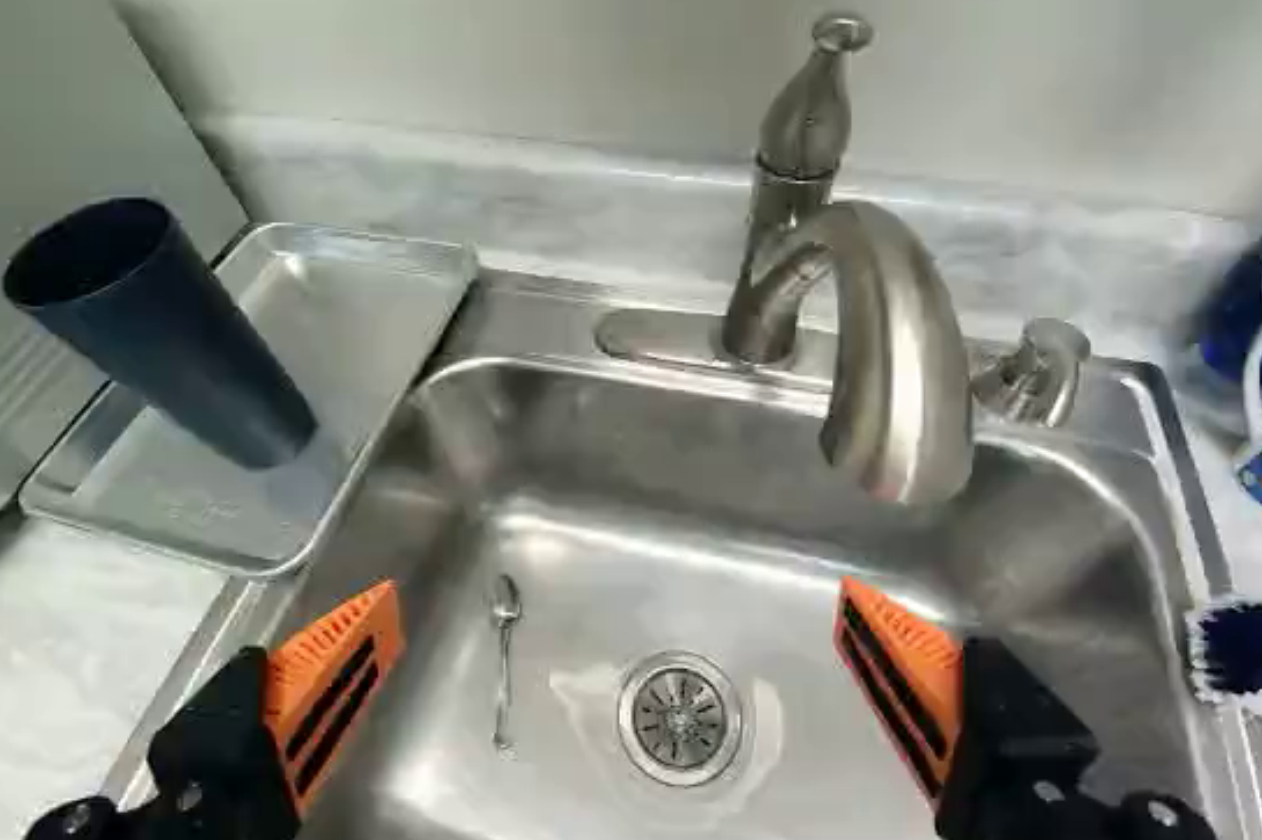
How broad is the dark blue cup?
1: 81 mm
2: 29 mm
3: 57 mm
4: 40 mm
1
Give the depth of the metal tray relative to the camera.
1: 391 mm
2: 754 mm
1
How far does the camera sit from the dark blue cup?
1: 456 mm
2: 665 mm
3: 313 mm
3
